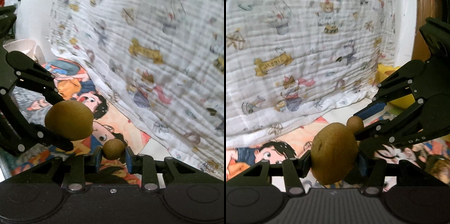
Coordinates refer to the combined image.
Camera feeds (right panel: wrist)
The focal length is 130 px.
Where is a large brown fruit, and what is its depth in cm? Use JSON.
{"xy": [334, 154], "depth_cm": 12.6}
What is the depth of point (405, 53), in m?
0.445
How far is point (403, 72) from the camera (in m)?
0.167
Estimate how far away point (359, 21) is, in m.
0.246
